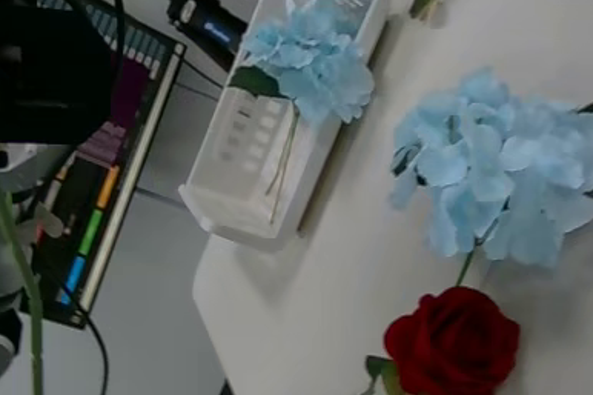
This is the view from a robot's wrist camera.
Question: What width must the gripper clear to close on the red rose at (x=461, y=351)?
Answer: 7.9 cm

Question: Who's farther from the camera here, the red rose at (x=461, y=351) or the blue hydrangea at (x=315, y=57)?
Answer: The blue hydrangea

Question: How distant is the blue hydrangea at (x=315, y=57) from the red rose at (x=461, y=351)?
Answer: 41.2 cm

